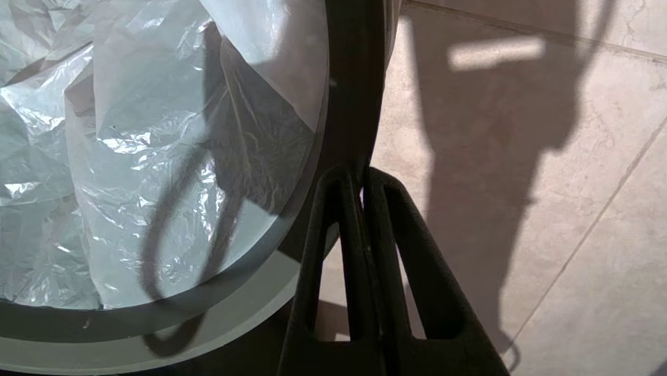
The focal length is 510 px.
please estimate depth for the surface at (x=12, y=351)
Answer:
182 mm.
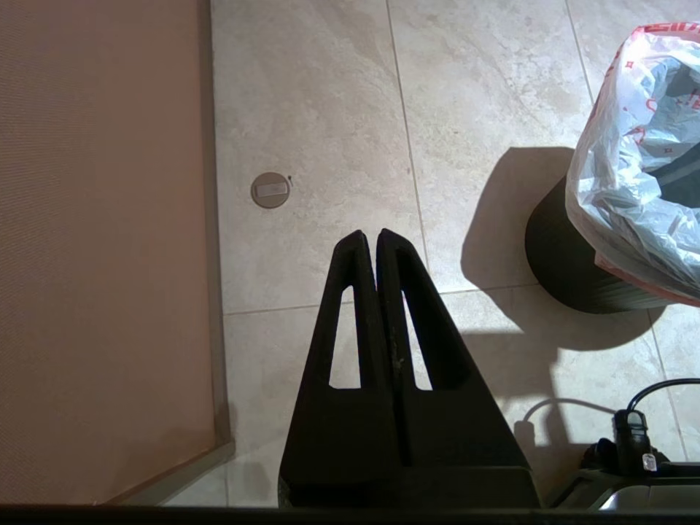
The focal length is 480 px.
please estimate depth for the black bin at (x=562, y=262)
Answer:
622 mm.
